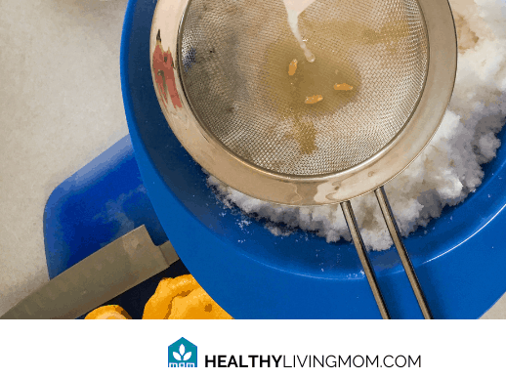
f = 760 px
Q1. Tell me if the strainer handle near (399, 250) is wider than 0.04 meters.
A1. Nope

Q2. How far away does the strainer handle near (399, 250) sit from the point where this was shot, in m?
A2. 0.422

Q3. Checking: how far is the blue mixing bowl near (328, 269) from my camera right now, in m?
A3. 0.462

